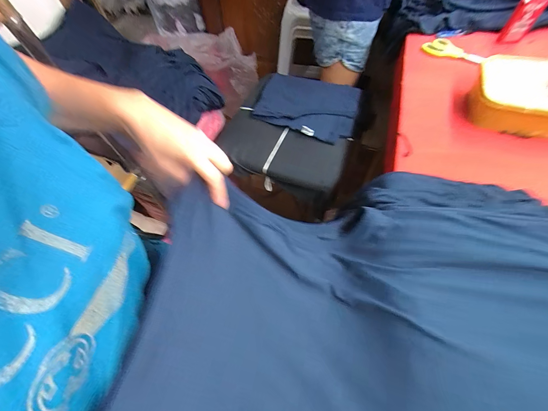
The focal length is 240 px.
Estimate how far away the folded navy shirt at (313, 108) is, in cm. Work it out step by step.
Edges: (257, 100), (356, 120)
Real span ≈ 34.8 cm
Span in the image = sqrt((356 - 257)^2 + (120 - 100)^2) = 101 px
Distance = focal length * real span / span in the image = 240 * 34.8 / 101 = 82.7 cm
